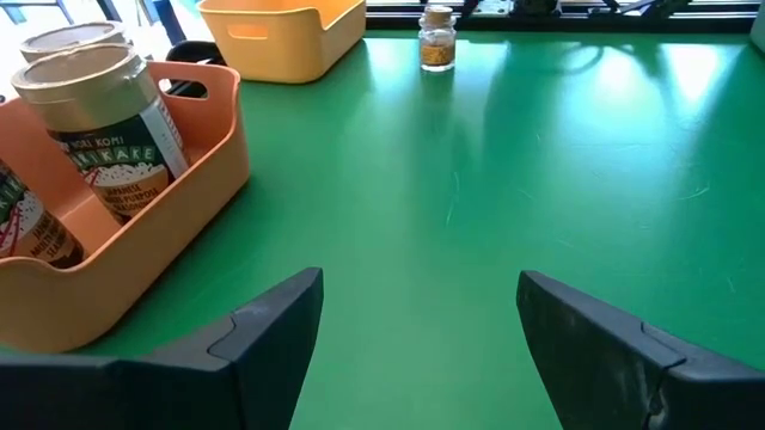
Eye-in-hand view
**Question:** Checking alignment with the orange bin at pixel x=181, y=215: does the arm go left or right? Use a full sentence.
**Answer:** From the hand's current position, the orange bin at pixel x=181, y=215 is to the left.

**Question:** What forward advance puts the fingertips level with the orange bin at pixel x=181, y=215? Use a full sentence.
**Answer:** The along-axis distance from the fingertips to the orange bin at pixel x=181, y=215 works out to 12.4 centimetres.

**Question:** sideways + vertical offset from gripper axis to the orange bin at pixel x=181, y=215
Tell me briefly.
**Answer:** Move the gripper 13.5 centimetres left and 2.2 centimetres down.

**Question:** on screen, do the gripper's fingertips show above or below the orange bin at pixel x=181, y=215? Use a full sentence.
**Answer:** In the camera image, the gripper's fingertips are below the orange bin at pixel x=181, y=215.

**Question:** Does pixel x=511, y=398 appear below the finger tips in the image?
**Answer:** Yes.

